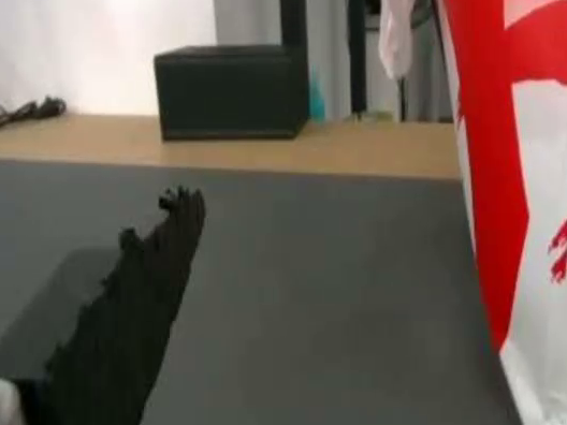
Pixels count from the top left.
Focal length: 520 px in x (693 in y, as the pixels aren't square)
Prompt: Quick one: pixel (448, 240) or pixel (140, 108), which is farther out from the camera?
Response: pixel (140, 108)

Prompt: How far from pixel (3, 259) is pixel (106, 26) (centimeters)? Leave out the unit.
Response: 55.9

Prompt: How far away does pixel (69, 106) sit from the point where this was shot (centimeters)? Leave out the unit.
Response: 105.5

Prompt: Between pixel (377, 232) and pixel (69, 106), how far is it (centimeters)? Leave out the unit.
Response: 77.2

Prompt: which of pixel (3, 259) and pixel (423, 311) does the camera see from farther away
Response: pixel (3, 259)

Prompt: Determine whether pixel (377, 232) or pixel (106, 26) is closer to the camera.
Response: pixel (377, 232)

